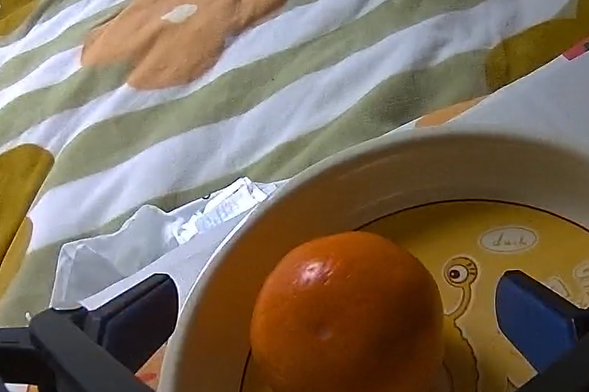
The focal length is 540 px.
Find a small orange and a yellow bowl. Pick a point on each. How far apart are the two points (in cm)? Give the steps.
Small orange: pixel (347, 317), depth ≈ 14.7 cm
Yellow bowl: pixel (480, 203), depth ≈ 21.7 cm
Gap in the image plane ≈ 6.2 cm
Depth gap = 21.7 − 14.7 = 7.0 cm
Straight-line distance = √(gap in the image plane² + depth gap²) = √(6.2² + 7.0²) = 9.4 cm
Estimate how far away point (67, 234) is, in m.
0.470
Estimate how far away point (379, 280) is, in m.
0.153
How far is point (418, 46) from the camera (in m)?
0.556
